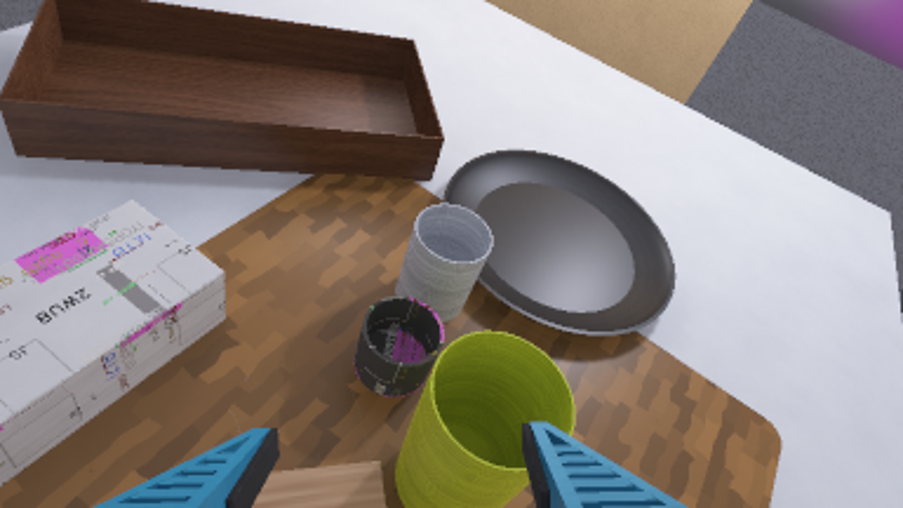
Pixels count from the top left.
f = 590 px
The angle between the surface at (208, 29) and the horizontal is 90°.
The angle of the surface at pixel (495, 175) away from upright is 67°.
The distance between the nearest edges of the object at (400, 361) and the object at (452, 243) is 1.6 centimetres.
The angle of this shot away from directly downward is 44°.
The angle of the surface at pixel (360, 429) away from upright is 90°.
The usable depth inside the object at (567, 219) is 1.5 centimetres.
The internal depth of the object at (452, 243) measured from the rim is 7.0 centimetres.
